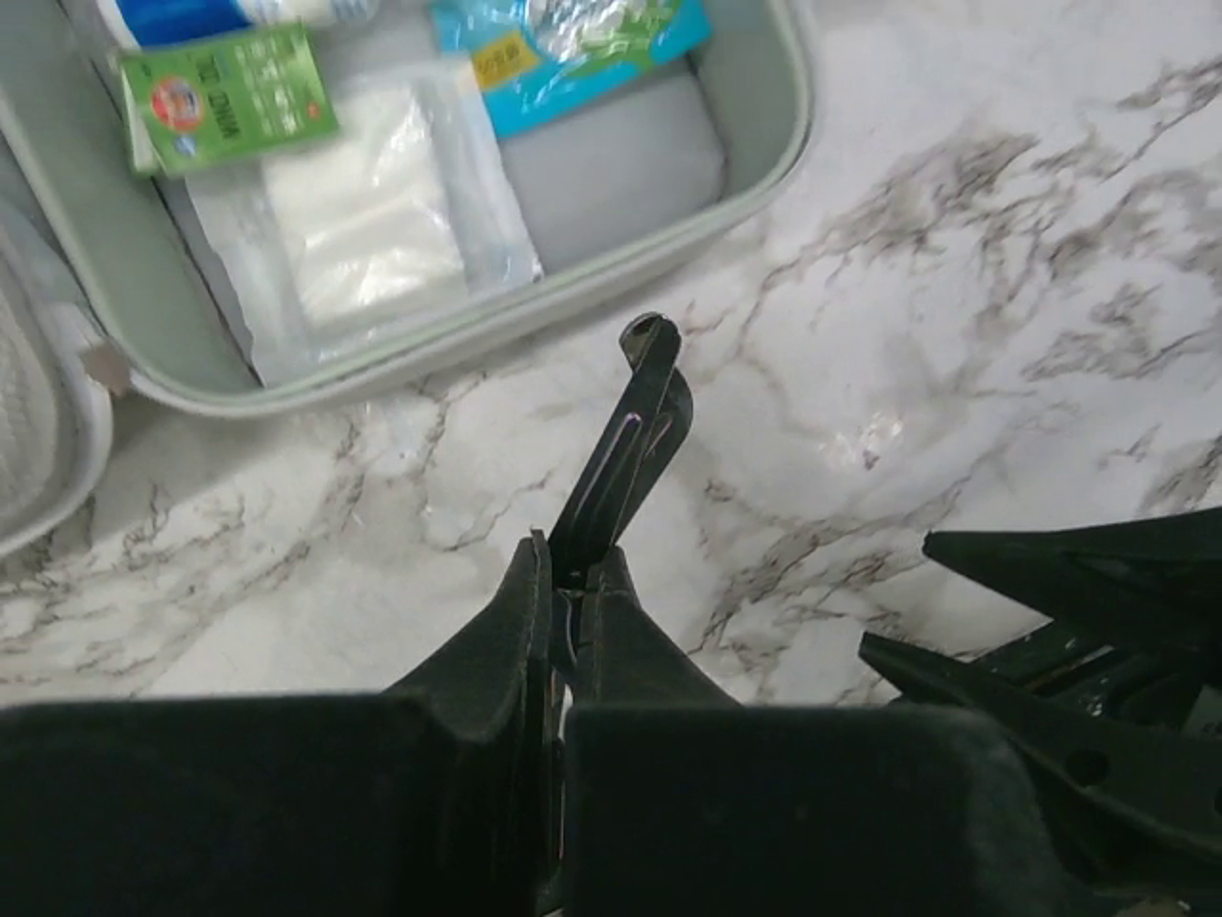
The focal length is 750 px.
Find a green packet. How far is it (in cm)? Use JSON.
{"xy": [231, 96], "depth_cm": 23.7}
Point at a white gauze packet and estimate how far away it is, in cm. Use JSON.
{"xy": [354, 239], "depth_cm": 26.1}
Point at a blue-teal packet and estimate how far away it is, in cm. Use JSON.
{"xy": [545, 56], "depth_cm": 26.8}
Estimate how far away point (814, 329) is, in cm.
31.4
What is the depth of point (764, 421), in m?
0.316
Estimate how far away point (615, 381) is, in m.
0.306
